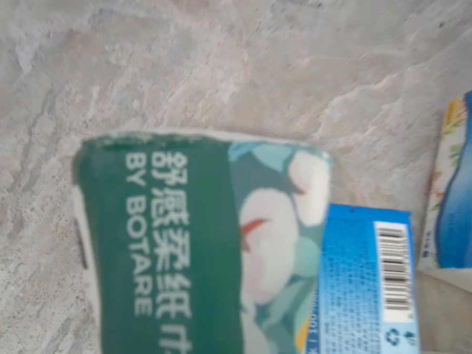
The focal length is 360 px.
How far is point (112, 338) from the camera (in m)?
0.061
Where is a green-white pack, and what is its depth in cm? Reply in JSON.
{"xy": [199, 208], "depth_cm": 6.3}
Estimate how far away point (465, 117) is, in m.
0.258
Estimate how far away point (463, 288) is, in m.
0.250
